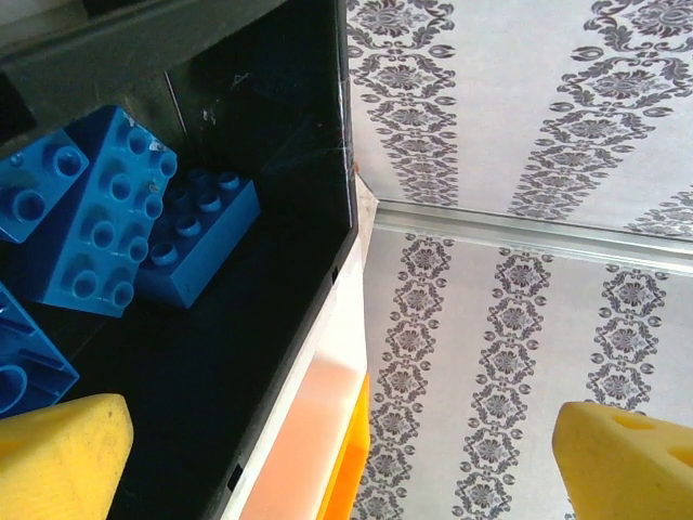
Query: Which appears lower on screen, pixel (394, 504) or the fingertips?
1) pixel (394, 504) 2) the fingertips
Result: 1
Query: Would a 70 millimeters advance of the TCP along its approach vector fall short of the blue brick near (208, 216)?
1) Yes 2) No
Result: 1
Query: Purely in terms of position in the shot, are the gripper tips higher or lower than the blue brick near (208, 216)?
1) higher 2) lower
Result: 2
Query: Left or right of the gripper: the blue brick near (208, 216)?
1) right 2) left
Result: 2
